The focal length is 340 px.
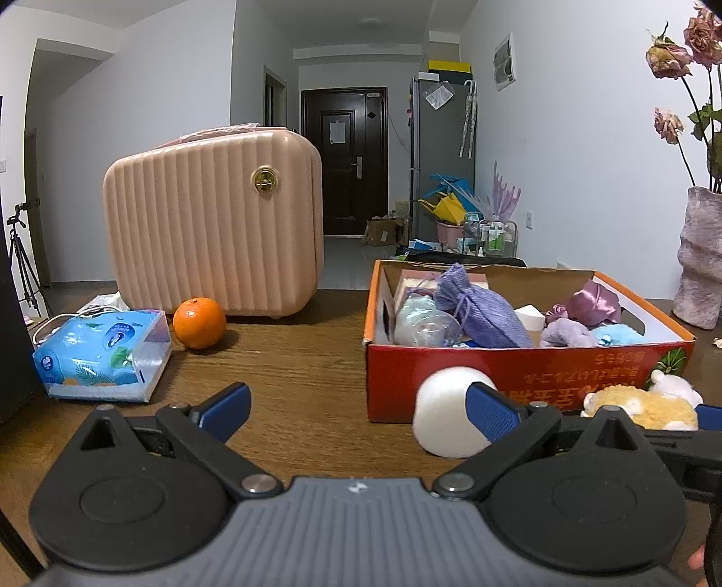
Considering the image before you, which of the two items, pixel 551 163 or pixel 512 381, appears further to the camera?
pixel 551 163

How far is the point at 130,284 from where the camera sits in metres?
0.403

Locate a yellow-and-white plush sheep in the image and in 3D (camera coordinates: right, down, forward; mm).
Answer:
[641, 404], at (200, 72, 168)

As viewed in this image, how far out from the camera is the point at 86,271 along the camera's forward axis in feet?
8.944

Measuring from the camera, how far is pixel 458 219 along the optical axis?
2431 mm

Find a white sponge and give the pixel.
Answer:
(444, 415)

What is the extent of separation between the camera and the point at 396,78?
12.637 feet

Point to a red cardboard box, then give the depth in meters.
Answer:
[519,375], 0.223 meters

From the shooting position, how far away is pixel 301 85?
3.952m

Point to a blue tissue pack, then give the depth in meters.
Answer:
[99,356], 0.239 meters

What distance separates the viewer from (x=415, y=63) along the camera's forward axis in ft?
12.228

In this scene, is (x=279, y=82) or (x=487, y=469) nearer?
(x=487, y=469)

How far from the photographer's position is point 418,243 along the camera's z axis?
2.832 metres

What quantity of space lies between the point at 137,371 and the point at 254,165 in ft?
0.814

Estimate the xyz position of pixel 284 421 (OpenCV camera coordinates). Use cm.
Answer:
(-6.0, 9.5, 25.6)

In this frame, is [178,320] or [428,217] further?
[428,217]

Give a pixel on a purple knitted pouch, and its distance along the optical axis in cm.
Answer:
(478, 307), 28.2 cm

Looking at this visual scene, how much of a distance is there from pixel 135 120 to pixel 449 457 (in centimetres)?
330.4

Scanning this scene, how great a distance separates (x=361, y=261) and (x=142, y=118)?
2.621m

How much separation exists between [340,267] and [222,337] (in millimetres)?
3014

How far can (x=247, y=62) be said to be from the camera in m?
2.306

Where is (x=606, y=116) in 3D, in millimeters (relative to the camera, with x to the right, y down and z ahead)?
(894, -672, 832)

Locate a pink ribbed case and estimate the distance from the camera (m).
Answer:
[212, 225], 0.371 m
